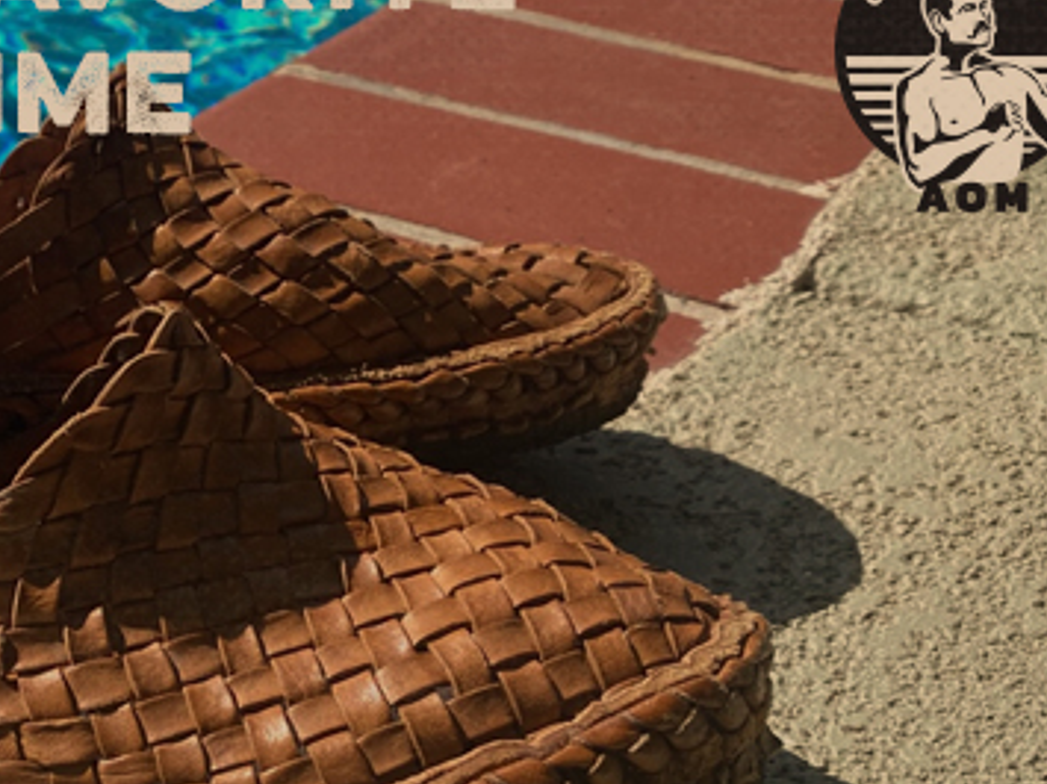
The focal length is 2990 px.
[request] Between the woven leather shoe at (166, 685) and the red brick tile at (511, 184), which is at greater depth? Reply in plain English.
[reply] the red brick tile
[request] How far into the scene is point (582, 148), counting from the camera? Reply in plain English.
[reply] Roughly 36.8 inches.
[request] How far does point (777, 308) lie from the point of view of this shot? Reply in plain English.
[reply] Around 32.7 inches.
